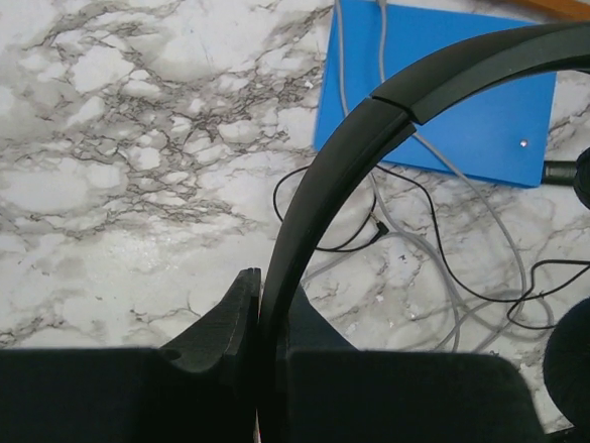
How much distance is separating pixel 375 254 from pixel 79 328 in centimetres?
29.2

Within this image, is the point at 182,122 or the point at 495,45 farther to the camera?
the point at 182,122

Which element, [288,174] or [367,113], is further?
[288,174]

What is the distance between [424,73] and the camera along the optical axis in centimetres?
7.8

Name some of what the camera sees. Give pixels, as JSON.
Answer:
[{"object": "grey cable", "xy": [443, 268]}]

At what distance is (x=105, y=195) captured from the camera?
372mm

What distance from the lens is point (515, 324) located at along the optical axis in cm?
40.3

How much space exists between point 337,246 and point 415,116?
0.318 metres

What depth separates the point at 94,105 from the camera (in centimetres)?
37.4

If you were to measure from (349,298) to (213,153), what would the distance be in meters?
0.193

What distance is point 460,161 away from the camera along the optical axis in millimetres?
388

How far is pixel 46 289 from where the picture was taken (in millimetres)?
363

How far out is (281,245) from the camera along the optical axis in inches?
3.54

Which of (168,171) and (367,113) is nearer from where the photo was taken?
(367,113)

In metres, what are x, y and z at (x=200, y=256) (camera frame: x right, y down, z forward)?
(-0.091, 0.034, 0.377)

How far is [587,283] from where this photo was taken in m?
0.413

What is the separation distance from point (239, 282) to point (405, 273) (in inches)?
11.87

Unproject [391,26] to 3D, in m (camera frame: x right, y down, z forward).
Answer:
(0.096, -0.194, 0.396)
